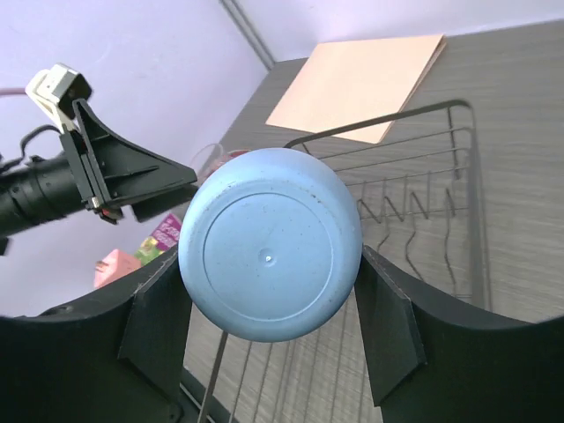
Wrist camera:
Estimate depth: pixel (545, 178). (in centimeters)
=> 38.7 cm
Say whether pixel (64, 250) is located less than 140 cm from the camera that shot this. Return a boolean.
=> true
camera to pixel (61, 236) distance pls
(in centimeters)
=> 67.3 cm
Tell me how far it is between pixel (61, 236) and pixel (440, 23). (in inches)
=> 32.0 in
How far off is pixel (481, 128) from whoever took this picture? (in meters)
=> 0.467 m
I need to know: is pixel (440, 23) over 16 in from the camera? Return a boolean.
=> true
